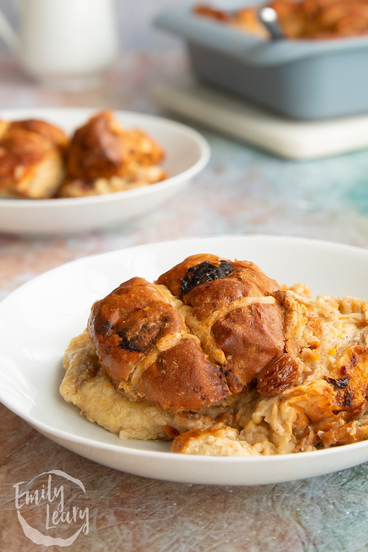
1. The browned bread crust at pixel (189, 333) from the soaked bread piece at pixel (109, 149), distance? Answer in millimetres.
It's about 292 millimetres.
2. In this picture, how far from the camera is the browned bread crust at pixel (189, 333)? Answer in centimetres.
Around 46.6 centimetres.
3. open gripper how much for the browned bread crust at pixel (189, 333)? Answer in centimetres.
Best guess: 8.8 centimetres.
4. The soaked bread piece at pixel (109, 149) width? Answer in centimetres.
The soaked bread piece at pixel (109, 149): about 6.7 centimetres.
